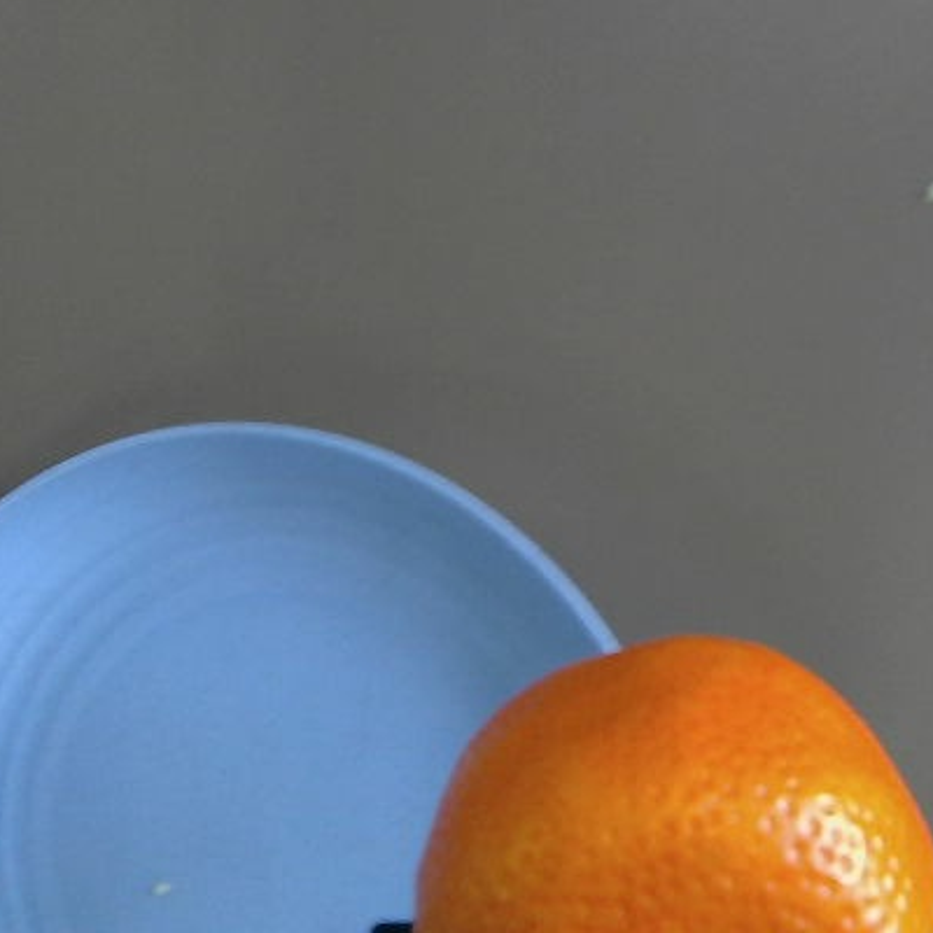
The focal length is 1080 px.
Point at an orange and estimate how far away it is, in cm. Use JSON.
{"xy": [677, 782], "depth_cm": 13.8}
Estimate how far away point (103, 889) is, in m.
0.29
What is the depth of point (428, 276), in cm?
29.5
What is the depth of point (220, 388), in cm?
30.3
